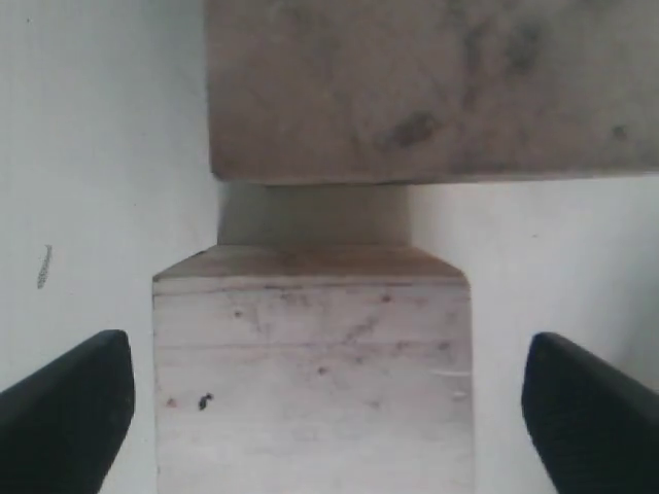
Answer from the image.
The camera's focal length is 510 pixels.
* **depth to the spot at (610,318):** 151 mm.
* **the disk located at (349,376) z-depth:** Disk not visible.
